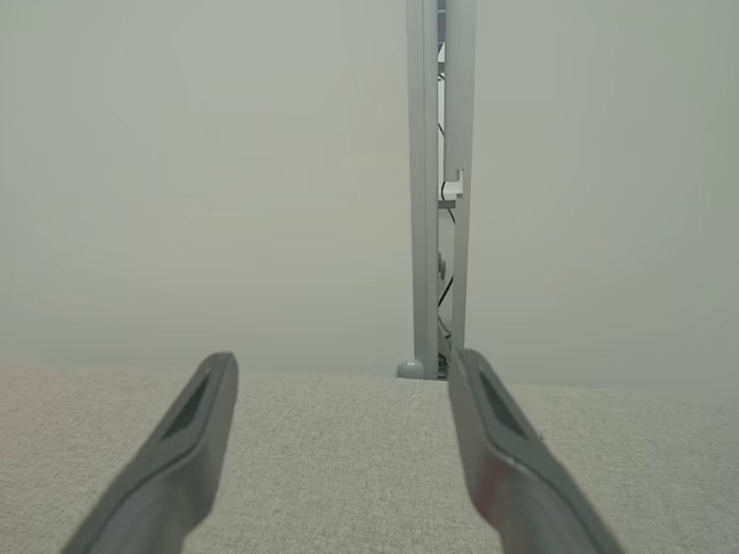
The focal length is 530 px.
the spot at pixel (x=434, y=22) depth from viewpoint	63 cm
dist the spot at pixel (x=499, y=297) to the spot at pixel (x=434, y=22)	34 cm
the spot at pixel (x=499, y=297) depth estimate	70 cm
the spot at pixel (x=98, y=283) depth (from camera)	76 cm
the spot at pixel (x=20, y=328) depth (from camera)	80 cm
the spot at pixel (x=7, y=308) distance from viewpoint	79 cm
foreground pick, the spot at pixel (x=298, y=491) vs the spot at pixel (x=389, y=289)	The spot at pixel (x=298, y=491)
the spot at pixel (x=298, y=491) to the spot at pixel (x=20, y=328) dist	72 cm
